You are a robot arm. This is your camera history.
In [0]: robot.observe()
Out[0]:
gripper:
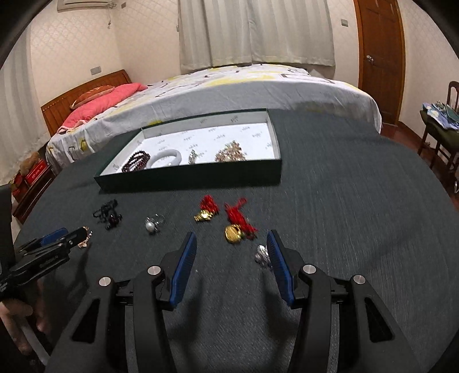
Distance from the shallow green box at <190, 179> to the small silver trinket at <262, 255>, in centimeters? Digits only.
14.3
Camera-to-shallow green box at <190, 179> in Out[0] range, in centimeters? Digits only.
23.7
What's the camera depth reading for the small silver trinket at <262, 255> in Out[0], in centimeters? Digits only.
14.9
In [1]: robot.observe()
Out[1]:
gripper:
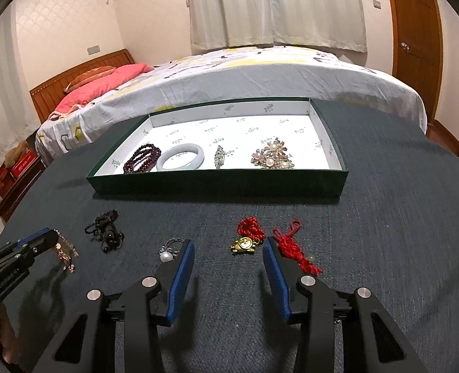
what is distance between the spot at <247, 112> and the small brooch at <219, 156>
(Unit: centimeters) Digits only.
13.9
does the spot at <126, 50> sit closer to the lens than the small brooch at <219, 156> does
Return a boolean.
False
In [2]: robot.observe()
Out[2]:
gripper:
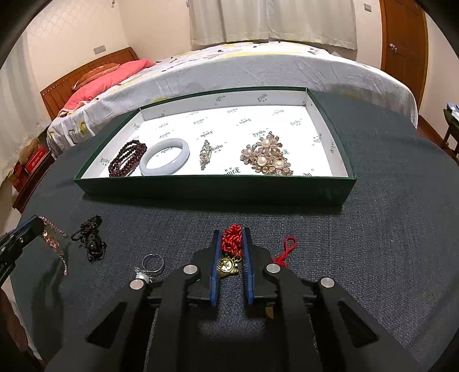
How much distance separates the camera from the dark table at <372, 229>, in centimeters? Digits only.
11.3
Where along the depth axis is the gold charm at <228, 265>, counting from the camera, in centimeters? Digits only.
11.4
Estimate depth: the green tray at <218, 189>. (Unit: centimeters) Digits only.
13.7
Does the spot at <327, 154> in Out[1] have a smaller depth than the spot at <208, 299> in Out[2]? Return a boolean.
False
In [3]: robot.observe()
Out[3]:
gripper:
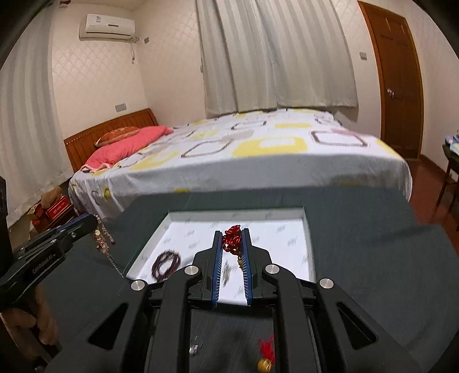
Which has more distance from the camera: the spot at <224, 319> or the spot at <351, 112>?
spot at <351, 112>
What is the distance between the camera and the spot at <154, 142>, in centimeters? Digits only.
142.8
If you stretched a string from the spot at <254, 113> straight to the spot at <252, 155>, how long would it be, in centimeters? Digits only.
126.4
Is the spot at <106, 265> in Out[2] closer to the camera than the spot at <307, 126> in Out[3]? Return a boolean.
True
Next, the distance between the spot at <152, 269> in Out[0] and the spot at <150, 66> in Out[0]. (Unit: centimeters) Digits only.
241.3
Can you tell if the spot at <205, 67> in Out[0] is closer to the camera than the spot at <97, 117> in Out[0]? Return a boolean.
False
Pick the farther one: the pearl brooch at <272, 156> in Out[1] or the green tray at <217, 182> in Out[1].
pearl brooch
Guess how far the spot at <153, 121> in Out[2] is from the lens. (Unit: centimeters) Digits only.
31.0
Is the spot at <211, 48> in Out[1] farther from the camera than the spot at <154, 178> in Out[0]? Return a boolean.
True
